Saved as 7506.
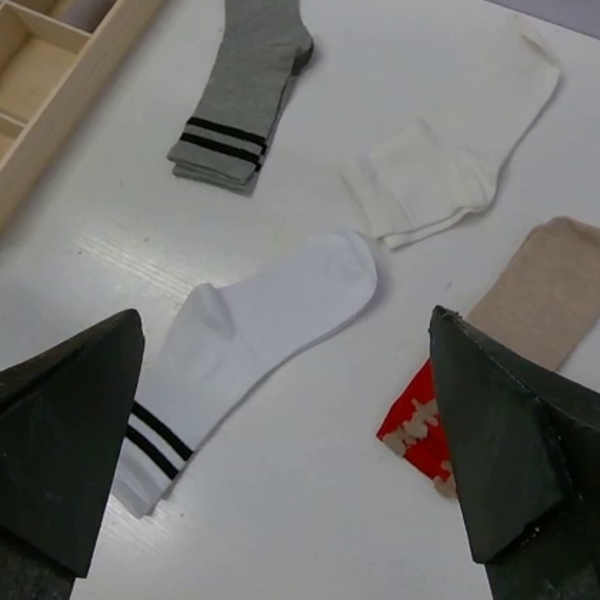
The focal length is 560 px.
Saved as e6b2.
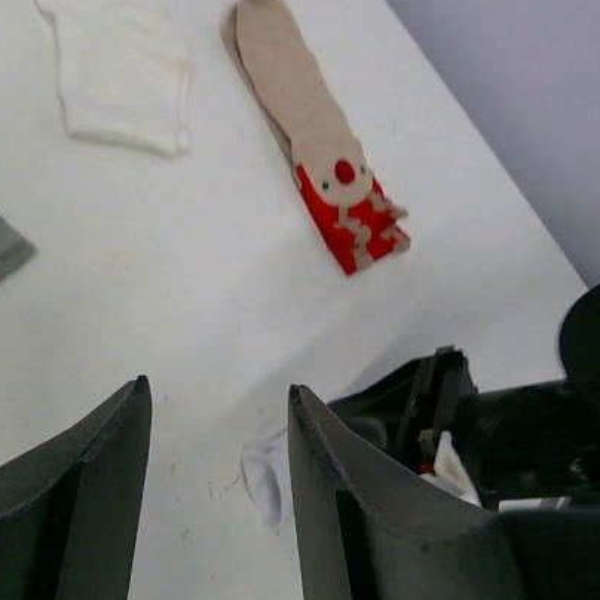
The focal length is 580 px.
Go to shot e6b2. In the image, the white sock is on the left.
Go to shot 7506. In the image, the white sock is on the right.
